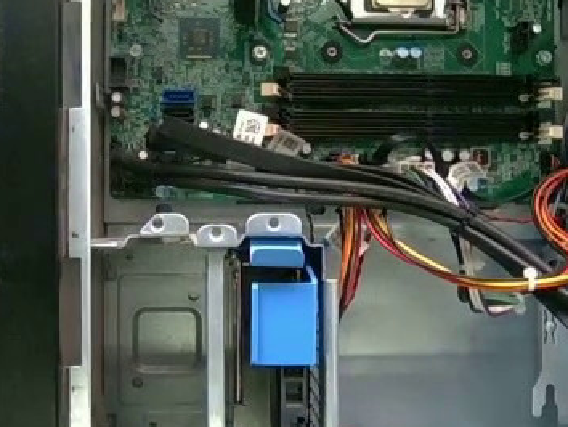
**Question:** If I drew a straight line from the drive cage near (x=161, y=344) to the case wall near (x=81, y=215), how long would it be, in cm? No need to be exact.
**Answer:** 18

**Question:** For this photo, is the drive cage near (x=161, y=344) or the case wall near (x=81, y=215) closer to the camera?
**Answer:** case wall

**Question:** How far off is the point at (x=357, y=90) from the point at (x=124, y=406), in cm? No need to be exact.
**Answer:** 21

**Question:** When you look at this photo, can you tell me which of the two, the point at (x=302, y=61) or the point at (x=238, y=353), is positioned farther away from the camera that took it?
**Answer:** point at (x=302, y=61)

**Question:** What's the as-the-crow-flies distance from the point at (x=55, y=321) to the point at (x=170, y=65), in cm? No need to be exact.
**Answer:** 19

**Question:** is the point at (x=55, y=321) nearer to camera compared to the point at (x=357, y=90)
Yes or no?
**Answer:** Yes.

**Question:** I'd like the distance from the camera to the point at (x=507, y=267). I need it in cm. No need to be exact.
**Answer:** 28

